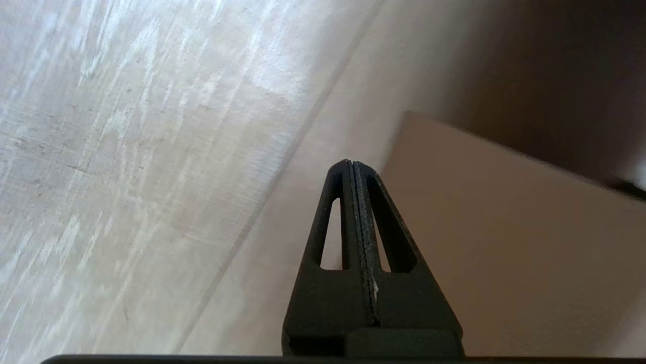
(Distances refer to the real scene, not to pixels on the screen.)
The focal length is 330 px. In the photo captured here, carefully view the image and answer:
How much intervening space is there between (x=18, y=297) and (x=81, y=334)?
1.39 inches

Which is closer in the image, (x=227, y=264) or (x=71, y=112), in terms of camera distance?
(x=71, y=112)

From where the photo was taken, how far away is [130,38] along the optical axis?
4.73 inches

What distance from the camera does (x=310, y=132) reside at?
0.171 meters

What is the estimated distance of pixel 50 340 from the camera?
159 millimetres

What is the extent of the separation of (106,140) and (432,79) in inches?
6.55

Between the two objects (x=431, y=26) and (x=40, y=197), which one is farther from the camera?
(x=431, y=26)

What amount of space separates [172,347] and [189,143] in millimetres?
127

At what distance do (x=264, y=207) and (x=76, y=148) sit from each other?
0.286 feet

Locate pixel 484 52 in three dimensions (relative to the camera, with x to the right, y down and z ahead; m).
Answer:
(0.097, -0.080, 0.195)

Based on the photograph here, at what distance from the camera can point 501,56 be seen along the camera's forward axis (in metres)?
0.201

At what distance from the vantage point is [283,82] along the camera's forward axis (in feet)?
0.502

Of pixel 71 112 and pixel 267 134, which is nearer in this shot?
pixel 71 112

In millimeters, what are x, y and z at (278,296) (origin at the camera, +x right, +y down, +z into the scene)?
(-29, 71, 214)

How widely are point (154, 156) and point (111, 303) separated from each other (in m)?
0.082

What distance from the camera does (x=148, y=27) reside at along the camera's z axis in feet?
0.398

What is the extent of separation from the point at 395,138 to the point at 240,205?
9.9cm

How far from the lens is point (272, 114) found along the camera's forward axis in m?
0.158

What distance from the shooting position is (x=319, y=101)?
0.543 ft

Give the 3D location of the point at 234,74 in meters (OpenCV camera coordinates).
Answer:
(-0.038, -0.049, 0.142)

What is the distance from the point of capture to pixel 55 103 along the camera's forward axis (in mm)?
119
